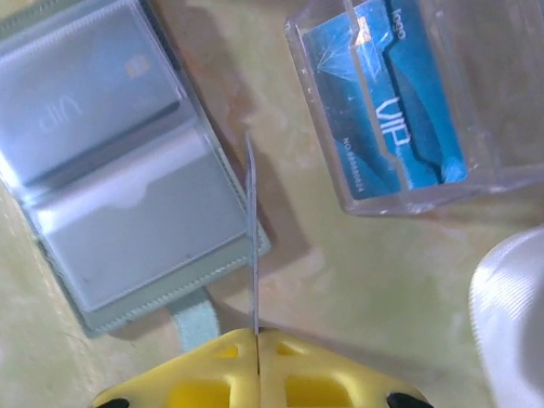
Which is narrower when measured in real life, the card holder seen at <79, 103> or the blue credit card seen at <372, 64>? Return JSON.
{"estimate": "blue credit card"}
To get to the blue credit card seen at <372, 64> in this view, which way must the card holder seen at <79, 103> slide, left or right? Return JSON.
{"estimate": "right"}
